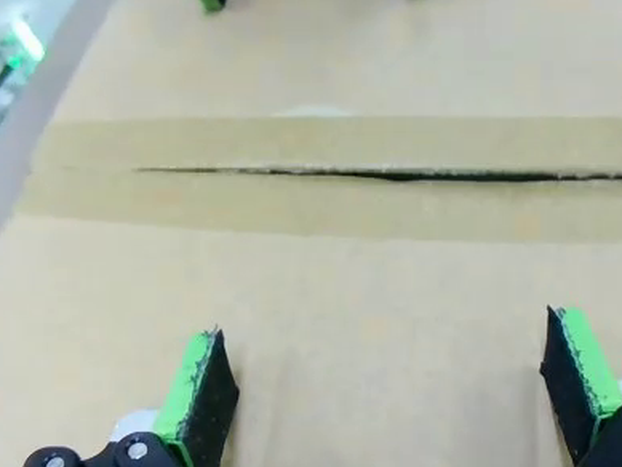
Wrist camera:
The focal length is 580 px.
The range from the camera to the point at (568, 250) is 0.157 m.
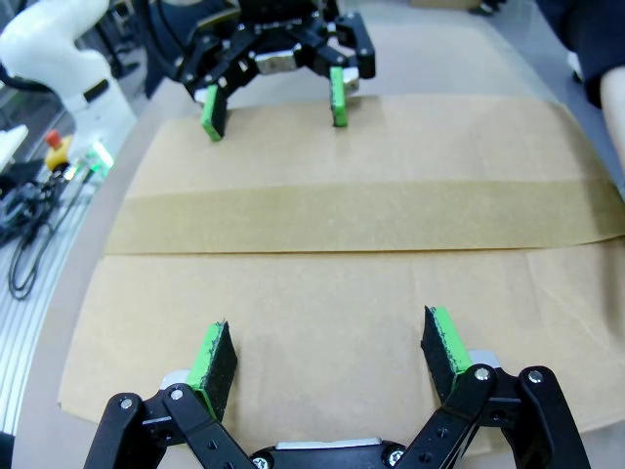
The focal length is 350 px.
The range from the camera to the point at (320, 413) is 0.132 m.
